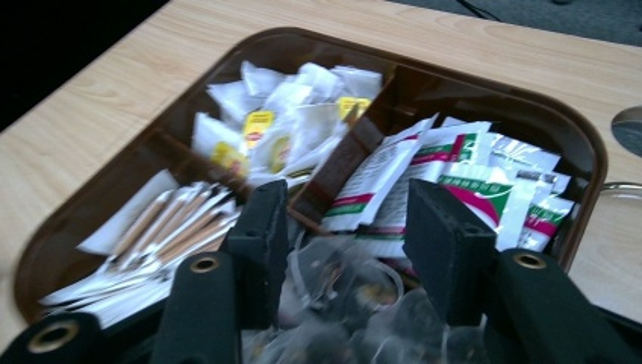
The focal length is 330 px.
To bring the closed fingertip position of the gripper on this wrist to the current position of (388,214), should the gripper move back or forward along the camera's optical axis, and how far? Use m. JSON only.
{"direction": "forward", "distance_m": 0.074}

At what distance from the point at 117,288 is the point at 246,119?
5.36 inches

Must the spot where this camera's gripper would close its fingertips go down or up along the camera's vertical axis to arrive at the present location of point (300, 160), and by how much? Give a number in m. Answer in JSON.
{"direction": "up", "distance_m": 0.020}

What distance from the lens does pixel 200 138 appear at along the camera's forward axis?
0.244 meters

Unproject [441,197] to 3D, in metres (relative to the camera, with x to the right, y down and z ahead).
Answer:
(0.032, 0.004, 0.087)

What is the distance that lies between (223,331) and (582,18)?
4.701 feet

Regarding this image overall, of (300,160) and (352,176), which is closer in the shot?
(300,160)

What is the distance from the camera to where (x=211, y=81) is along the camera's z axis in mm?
252

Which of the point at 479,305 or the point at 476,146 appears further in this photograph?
the point at 476,146

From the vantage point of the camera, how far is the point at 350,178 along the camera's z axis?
228 millimetres

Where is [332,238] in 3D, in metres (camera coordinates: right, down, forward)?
(0.006, 0.029, 0.167)

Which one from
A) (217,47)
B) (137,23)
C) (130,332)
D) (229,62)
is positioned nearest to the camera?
(130,332)

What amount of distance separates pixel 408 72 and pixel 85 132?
1.083 ft

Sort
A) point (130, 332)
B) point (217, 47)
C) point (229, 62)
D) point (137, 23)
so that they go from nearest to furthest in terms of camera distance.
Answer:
point (130, 332) → point (229, 62) → point (217, 47) → point (137, 23)

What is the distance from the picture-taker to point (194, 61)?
371 mm

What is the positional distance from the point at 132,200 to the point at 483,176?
216 mm

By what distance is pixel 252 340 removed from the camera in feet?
0.527

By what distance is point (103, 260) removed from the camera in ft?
0.712

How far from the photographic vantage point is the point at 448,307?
0.075 meters

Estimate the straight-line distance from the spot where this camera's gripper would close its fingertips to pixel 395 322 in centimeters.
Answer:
6.7

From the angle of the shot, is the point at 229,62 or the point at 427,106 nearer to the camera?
the point at 427,106

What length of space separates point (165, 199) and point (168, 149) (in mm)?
40

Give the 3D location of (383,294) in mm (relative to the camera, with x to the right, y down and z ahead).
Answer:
(29, 51, 149)

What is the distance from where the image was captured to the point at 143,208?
0.222 metres

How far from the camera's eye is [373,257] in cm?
16.0

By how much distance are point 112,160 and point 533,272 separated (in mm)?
242

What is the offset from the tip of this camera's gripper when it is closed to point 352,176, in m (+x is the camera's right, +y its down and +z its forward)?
(0.013, -0.010, 0.116)
